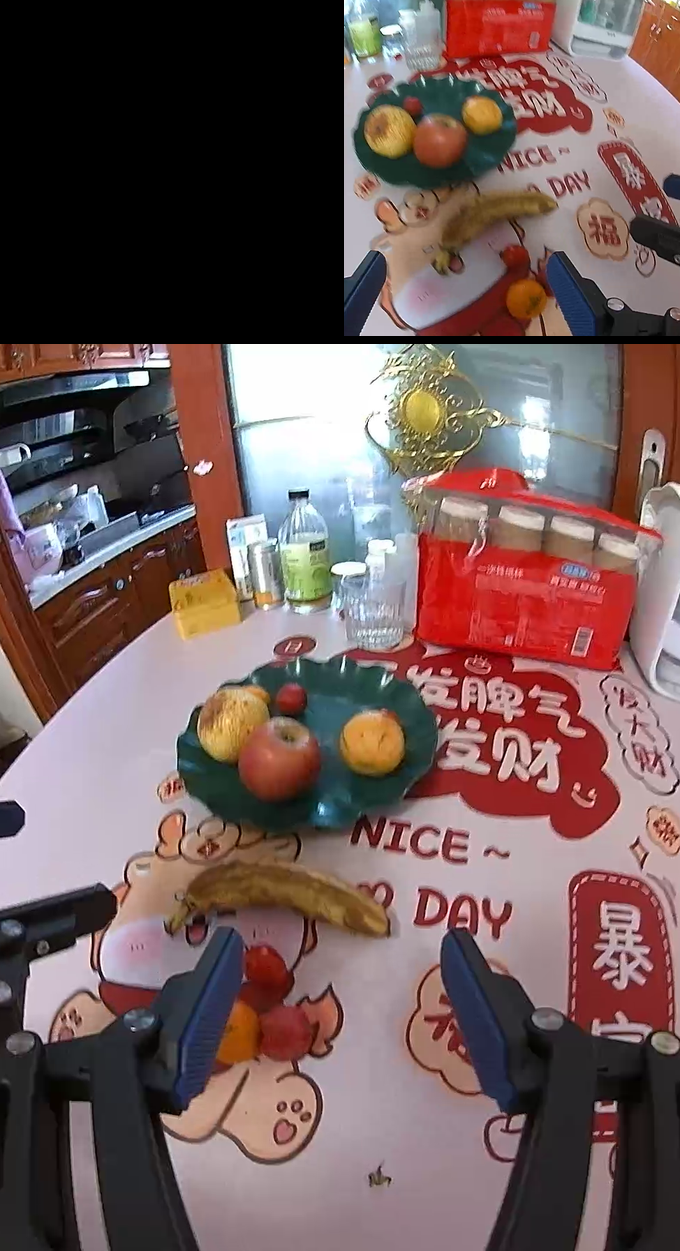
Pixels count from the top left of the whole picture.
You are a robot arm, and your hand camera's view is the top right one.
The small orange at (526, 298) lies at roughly 20 cm from the camera.
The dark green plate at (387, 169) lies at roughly 27 cm from the camera.
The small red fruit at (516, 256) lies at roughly 23 cm from the camera.
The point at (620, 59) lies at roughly 68 cm from the camera.
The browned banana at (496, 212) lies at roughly 25 cm from the camera.
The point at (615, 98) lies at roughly 52 cm from the camera.
